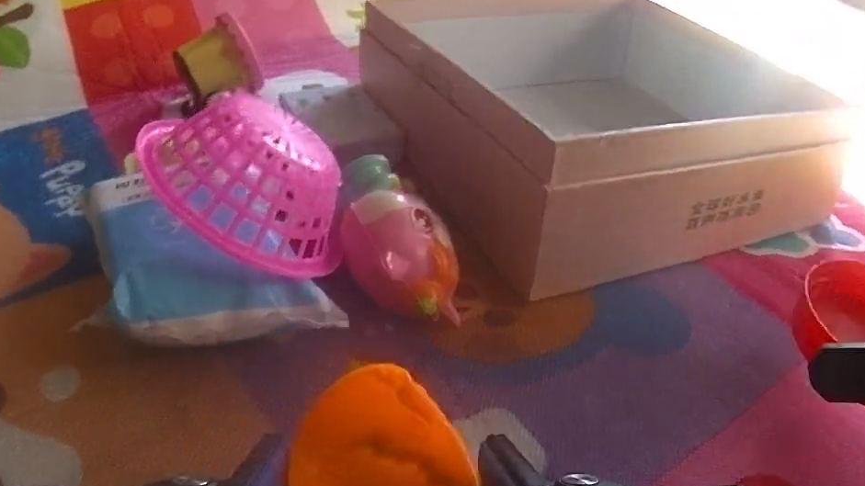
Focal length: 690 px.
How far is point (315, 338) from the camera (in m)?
0.247
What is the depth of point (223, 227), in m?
0.203
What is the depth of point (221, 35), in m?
0.394
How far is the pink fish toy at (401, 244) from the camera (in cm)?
24.3
